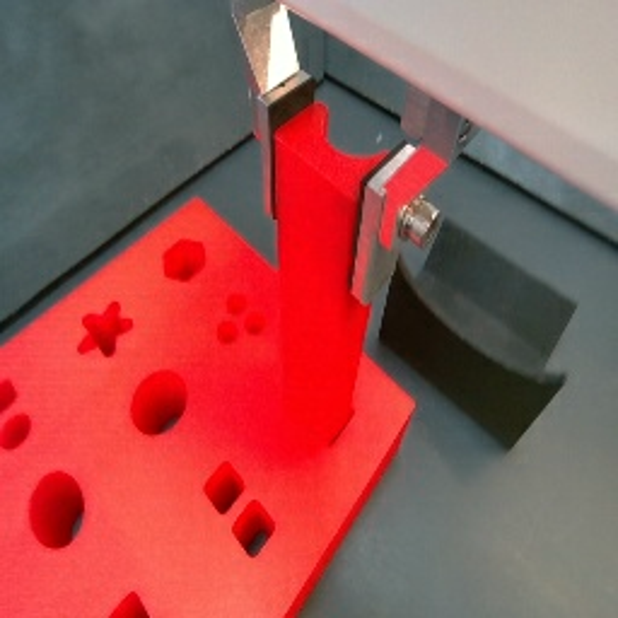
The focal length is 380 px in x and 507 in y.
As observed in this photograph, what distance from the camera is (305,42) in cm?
49.0

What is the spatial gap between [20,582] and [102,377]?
0.091 metres

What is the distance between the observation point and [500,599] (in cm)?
23.2

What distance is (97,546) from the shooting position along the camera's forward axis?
198 mm

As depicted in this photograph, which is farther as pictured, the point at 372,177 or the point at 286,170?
the point at 286,170

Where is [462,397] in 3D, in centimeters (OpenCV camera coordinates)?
(12.1, 4.8, 28.5)

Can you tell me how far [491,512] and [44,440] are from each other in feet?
0.950

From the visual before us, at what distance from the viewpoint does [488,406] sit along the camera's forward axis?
0.270 metres

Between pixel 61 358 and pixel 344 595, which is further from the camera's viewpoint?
pixel 61 358

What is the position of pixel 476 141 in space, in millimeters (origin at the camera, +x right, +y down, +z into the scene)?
(203, -148, 434)

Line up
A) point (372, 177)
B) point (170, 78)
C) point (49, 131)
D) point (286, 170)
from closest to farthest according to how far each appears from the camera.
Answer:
point (372, 177), point (286, 170), point (49, 131), point (170, 78)

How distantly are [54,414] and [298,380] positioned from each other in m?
0.156

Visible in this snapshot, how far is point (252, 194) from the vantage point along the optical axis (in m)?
0.411

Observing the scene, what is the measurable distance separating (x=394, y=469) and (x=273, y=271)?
0.462 ft

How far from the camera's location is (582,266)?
369 millimetres

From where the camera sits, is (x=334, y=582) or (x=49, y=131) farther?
(x=49, y=131)

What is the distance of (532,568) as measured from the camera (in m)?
0.240

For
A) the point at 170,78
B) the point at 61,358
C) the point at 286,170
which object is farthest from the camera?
the point at 170,78

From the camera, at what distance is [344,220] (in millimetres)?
124

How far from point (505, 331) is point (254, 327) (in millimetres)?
211

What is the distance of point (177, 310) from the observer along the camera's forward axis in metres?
0.273

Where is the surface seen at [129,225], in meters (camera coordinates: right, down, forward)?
(-0.177, -0.066, 0.386)

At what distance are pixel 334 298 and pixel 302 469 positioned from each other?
0.330ft
